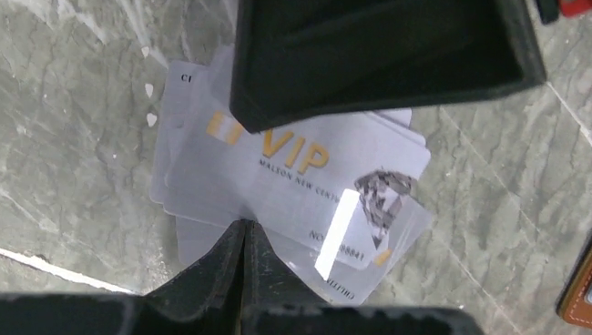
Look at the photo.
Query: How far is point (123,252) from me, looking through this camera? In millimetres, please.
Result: 149
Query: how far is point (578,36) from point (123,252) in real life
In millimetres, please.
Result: 201
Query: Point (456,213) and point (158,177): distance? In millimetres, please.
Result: 125
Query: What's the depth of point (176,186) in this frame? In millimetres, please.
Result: 147
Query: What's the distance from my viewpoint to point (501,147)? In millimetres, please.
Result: 171
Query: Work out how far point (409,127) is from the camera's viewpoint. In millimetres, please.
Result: 158
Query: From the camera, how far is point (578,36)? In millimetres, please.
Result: 168
